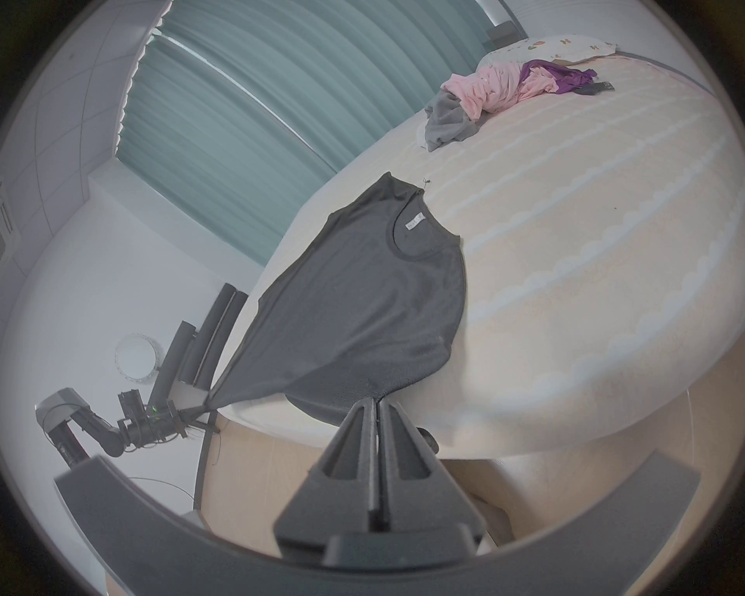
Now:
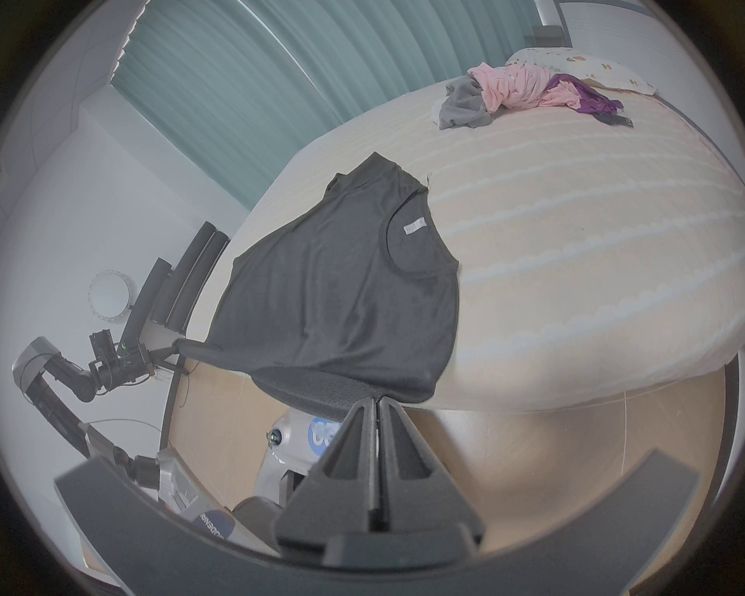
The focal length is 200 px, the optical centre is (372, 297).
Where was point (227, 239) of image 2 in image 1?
[247, 296]
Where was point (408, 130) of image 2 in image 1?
[399, 160]
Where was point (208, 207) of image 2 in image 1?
[226, 269]
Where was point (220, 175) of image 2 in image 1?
[234, 237]
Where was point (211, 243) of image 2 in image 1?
[232, 302]
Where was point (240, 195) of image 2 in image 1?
[255, 254]
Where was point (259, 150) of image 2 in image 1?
[266, 209]
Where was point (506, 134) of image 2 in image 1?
[498, 136]
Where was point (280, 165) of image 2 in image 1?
[288, 220]
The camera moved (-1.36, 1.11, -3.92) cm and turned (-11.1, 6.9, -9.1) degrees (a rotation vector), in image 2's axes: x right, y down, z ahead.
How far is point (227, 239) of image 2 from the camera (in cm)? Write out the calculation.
In image 1: (247, 296)
Lens distortion: too large to triangulate
Depth by eye ≈ 199.0 cm
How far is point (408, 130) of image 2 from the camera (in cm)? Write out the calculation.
In image 1: (399, 160)
Lens distortion: too large to triangulate
Depth by eye ≈ 47.0 cm
